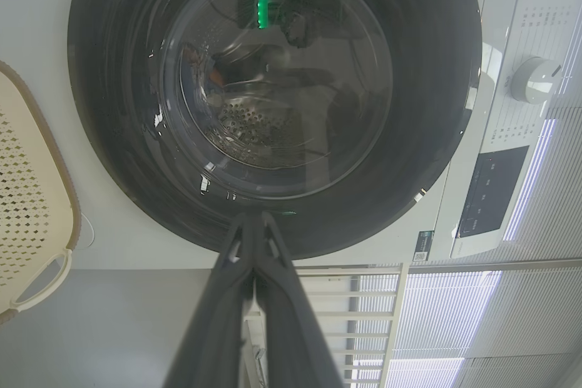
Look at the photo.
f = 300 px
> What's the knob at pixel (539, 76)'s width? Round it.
Around 2 inches
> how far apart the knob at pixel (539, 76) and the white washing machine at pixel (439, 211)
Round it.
Around 9 inches
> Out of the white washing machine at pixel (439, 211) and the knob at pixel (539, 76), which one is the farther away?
The white washing machine
